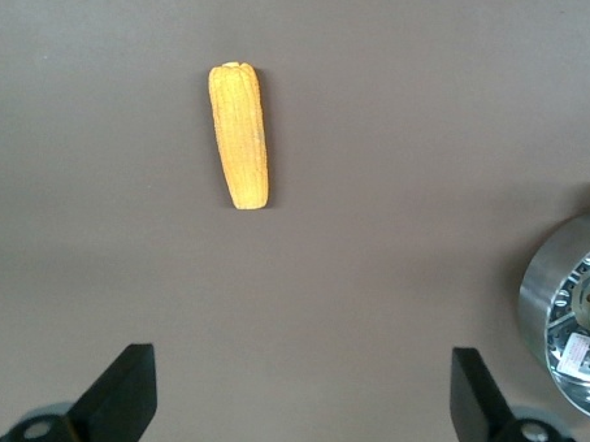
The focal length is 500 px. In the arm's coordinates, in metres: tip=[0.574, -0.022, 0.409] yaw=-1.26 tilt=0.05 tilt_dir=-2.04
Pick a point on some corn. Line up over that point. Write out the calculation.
Corn: pixel (231, 82)
Where the gripper would land: (315, 174)
Error right in the image ~ -0.081 m
Error up in the image ~ 0.101 m
Image right, in the arm's axes = (cos(yaw), sin(yaw)) = (cos(-1.26), sin(-1.26)) = (0.306, -0.952)
Image up, in the arm's axes = (-sin(yaw), cos(yaw)) = (0.952, 0.306)
Move = error right * image right + error up * image up = -0.081 * (0.306, -0.952) + 0.101 * (0.952, 0.306) = (0.071, 0.108) m
Goal = tip + move = (0.574, -0.022) + (0.071, 0.108) = (0.645, 0.086) m
Distance to move = sqrt(0.071**2 + 0.108**2) = 0.129 m
Already lined up (within 0.02 m)? 0.129 >= 0.02, so no
